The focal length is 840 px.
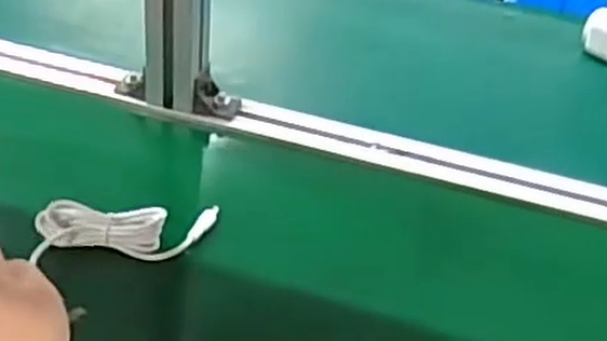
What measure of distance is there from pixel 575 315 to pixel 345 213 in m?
0.191

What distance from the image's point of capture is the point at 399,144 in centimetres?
68.3

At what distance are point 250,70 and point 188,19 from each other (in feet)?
0.697

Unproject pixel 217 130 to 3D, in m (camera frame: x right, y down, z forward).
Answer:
(-0.070, -0.033, 0.681)

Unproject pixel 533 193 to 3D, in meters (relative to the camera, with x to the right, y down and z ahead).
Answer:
(0.175, 0.018, 0.657)

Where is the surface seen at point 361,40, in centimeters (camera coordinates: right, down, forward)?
(6.0, -13.6, 88.0)

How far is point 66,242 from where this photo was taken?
1.783 feet

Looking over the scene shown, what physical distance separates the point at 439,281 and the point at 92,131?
315 mm

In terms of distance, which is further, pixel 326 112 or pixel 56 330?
pixel 326 112

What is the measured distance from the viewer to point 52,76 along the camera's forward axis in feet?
2.313

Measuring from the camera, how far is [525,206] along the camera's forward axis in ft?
2.145

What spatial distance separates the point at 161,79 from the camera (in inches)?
26.31

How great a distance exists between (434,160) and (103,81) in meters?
0.282

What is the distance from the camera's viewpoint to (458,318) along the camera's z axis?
68.6 cm

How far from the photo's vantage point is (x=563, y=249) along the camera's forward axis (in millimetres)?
645

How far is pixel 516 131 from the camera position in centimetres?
83.2

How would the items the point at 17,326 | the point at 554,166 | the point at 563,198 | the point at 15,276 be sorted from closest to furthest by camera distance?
the point at 17,326
the point at 15,276
the point at 563,198
the point at 554,166

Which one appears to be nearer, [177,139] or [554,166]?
[177,139]

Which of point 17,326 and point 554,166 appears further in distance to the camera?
point 554,166

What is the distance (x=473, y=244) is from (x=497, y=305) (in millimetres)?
51

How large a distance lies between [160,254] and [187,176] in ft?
0.516

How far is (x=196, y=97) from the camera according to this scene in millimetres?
680

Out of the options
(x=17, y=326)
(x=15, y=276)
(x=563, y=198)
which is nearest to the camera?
(x=17, y=326)
